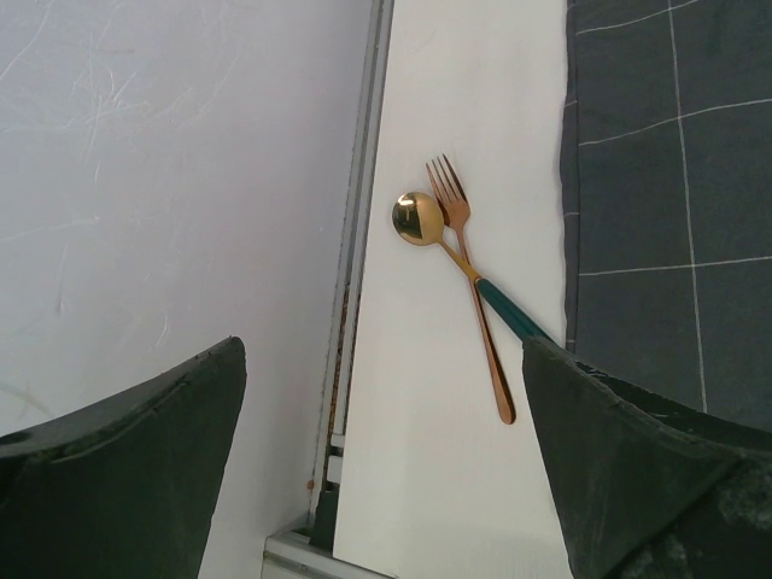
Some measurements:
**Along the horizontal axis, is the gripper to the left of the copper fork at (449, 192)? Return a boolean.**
True

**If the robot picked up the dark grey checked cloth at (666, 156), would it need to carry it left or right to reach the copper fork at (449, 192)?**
Left

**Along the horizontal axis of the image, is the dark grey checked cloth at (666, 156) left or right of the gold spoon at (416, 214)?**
Right

